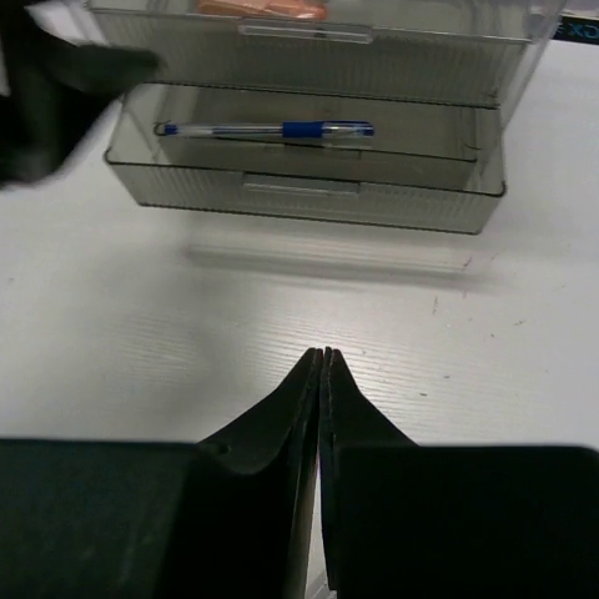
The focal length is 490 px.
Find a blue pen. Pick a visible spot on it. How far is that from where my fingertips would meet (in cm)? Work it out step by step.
Where the fingertips would meet: at (322, 361), depth: about 14.9 cm
Blue pen: at (291, 130), depth: about 34.7 cm
Forward = object depth - fingertip depth = 34.7 - 14.9 = 19.8 cm
Right of the fingertips: about -3.1 cm
Down from the fingertips: about -14.2 cm
Distance = sqrt(forward^2 + right^2 + down^2) = sqrt(19.8^2 + (-3.1)^2 + (-14.2)^2) = 24.6 cm
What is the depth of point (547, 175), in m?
0.416
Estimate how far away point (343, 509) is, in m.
0.031
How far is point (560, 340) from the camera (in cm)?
36.3
